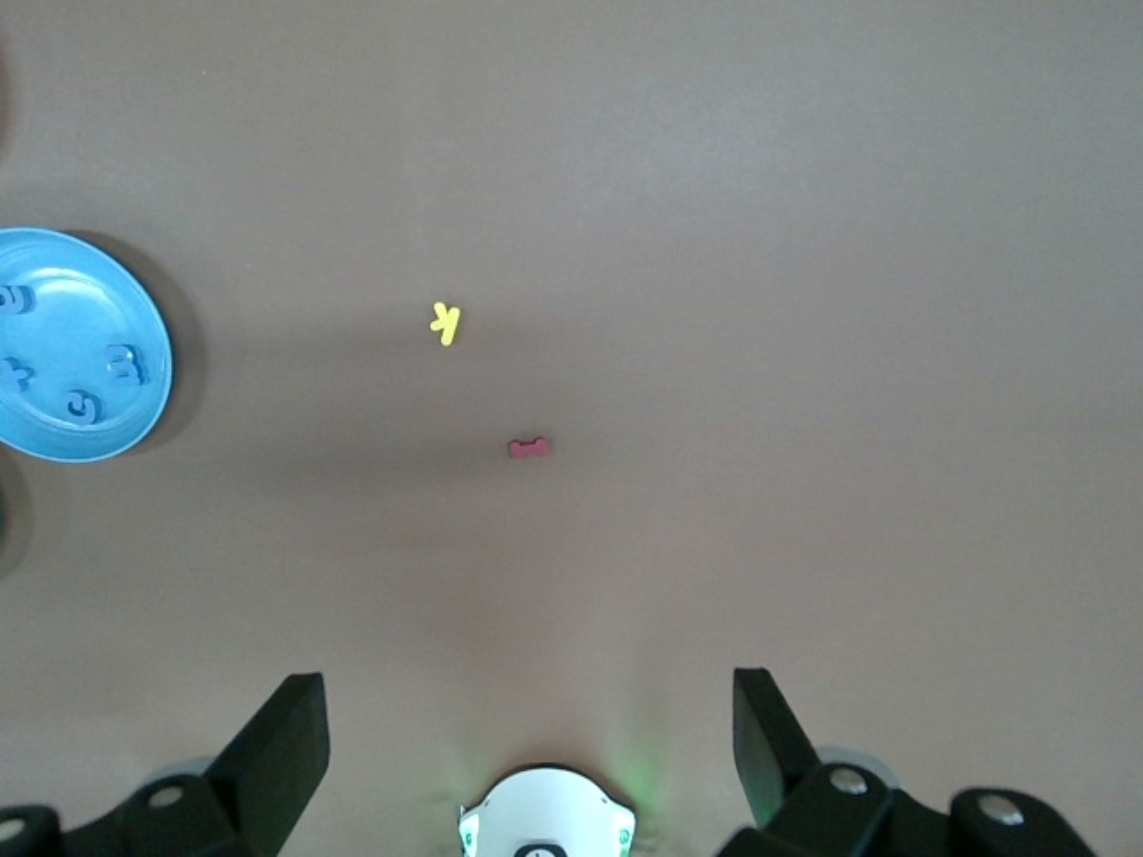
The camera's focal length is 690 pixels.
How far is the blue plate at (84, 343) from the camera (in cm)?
59.5
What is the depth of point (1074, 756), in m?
0.730
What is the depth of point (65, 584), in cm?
66.7
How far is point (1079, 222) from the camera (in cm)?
56.9
